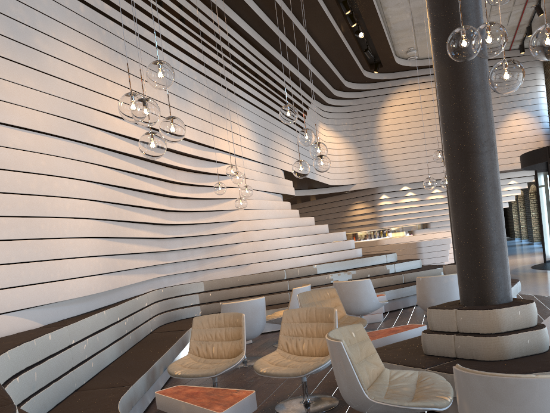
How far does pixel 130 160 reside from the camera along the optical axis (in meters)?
5.99

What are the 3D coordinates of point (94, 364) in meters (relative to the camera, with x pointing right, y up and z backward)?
(-1.60, -1.39, -4.54)

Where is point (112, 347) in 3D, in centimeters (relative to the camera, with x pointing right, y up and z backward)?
(-162, -141, -514)

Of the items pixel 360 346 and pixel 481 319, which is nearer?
pixel 360 346

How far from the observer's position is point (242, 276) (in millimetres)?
8515

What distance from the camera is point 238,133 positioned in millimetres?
8961

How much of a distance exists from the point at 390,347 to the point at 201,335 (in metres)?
1.73

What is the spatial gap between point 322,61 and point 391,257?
5584 millimetres

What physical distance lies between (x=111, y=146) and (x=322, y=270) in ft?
15.4

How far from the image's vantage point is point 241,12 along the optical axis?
31.4 feet

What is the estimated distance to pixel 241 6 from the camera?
932 centimetres

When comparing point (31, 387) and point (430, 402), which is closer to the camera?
point (430, 402)

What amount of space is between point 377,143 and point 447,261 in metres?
4.17

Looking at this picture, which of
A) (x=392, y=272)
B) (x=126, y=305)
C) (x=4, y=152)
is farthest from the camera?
(x=392, y=272)

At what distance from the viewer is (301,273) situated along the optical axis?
29.3 feet

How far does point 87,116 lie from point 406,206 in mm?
12865

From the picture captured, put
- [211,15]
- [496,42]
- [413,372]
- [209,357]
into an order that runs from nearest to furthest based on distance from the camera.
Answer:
1. [496,42]
2. [413,372]
3. [209,357]
4. [211,15]

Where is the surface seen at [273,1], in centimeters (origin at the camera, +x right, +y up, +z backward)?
(-2, 358, -971)

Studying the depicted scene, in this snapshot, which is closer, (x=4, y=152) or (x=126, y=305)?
(x=4, y=152)

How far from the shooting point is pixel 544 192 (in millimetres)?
13950

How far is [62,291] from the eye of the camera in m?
4.44

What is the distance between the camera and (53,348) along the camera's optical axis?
375 cm

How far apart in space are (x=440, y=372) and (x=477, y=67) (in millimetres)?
2187
